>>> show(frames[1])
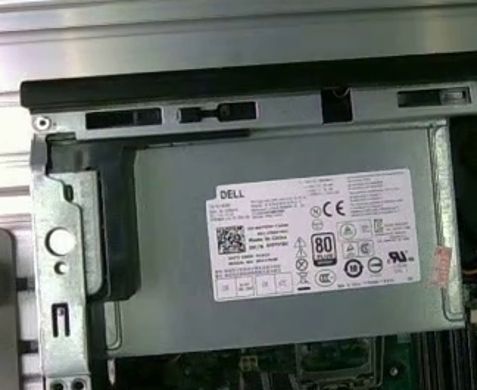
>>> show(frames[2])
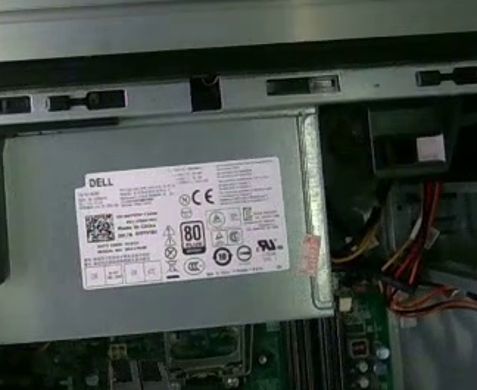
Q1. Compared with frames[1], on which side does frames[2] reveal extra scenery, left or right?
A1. Right.

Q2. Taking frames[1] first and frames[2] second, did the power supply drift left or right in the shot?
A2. Left.

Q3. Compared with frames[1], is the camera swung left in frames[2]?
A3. No.

